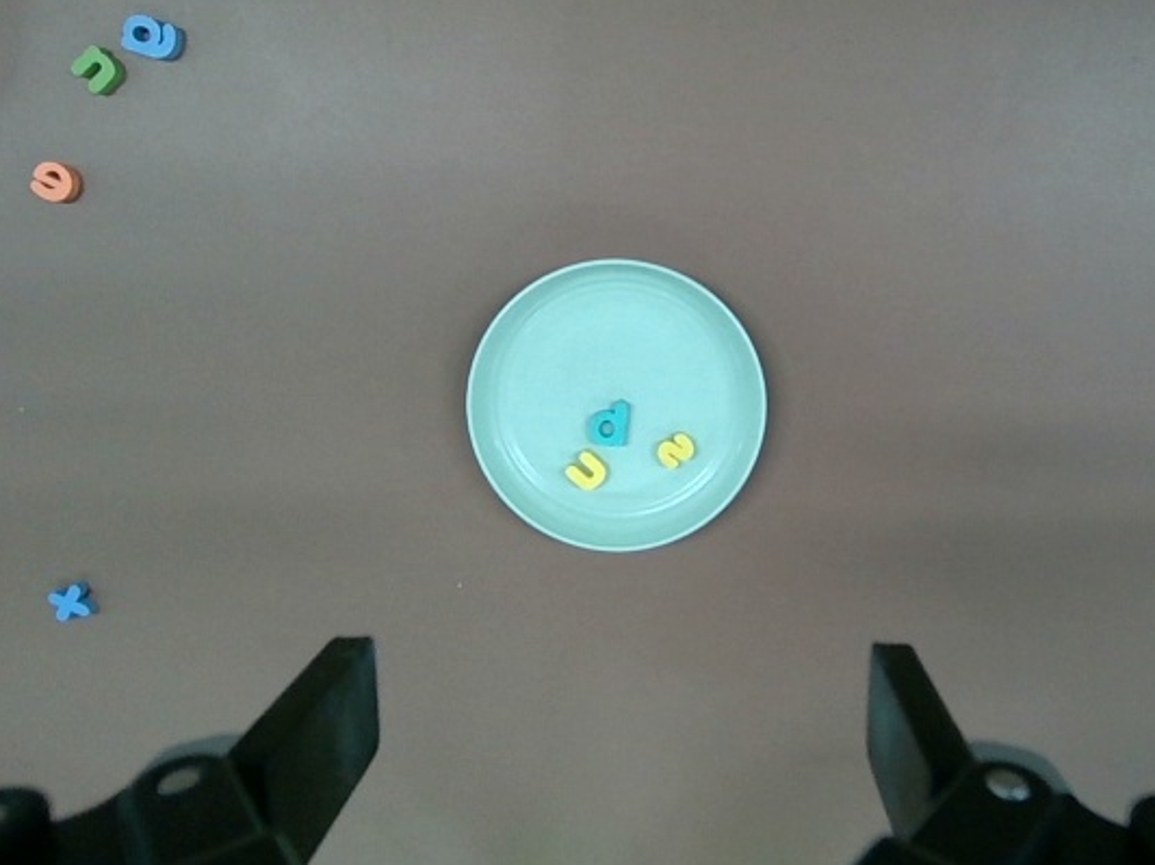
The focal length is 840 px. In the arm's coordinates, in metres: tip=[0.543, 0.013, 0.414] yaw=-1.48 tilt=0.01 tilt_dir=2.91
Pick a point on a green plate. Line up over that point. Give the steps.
Green plate: pixel (594, 339)
Spot straight below the gripper: (666, 367)
Gap right in the image ≈ -0.048 m
Gap up in the image ≈ 0.019 m
Image right, in the arm's axes = (cos(yaw), sin(yaw)) = (cos(-1.48), sin(-1.48)) = (0.091, -0.996)
Image up, in the arm's axes = (-sin(yaw), cos(yaw)) = (0.996, 0.091)
Move = gap right · image right + gap up · image up = -0.048 · (0.091, -0.996) + 0.019 · (0.996, 0.091) = (0.015, 0.050) m
Target = tip + move = (0.543, 0.013) + (0.015, 0.050) = (0.558, 0.063) m
Length of the move = √(0.015² + 0.050²) = 0.052 m
Lined up to begin with (within 0.02 m)? 0.052 ≥ 0.02, so no
